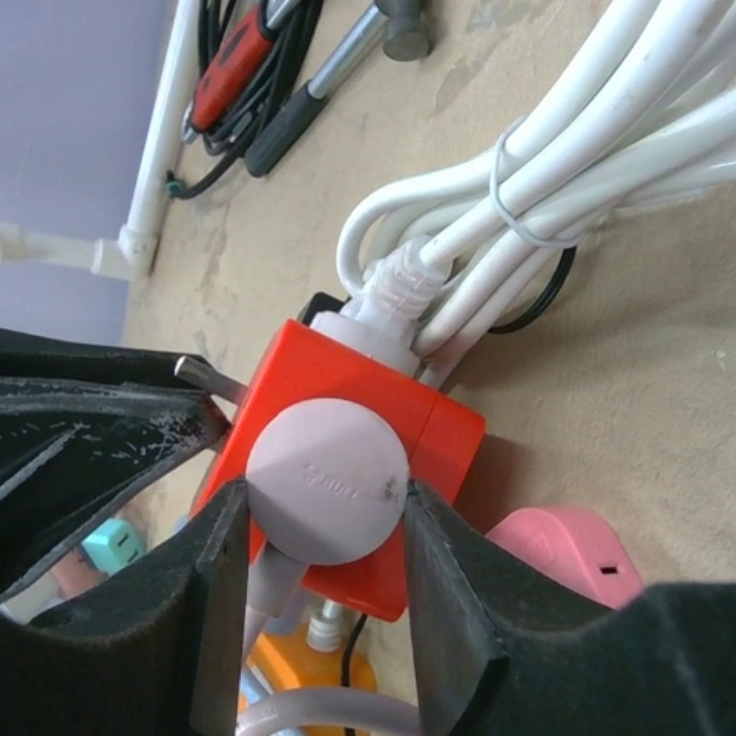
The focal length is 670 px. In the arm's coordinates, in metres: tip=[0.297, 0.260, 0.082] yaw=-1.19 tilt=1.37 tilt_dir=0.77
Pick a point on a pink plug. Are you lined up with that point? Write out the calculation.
Pink plug: pixel (557, 537)
Spot straight below the gripper: (329, 495)
Error right in the picture ≈ 0.015 m
Error up in the picture ≈ -0.008 m
Picture right, in the arm's axes = (cos(yaw), sin(yaw)) = (cos(-1.19), sin(-1.19)) = (0.372, -0.928)
Picture up, in the arm's axes = (-sin(yaw), cos(yaw)) = (0.928, 0.372)
Move = error right · picture right + error up · picture up = 0.015 · (0.372, -0.928) + (-0.008) · (0.928, 0.372) = (-0.002, -0.017) m
New position = tip + move = (0.297, 0.260) + (-0.002, -0.017) = (0.295, 0.243) m
Distance to move = √((-0.002)² + (-0.017)²) = 0.017 m
Lined up (within 0.02 m)? 0.017 < 0.02, so yes
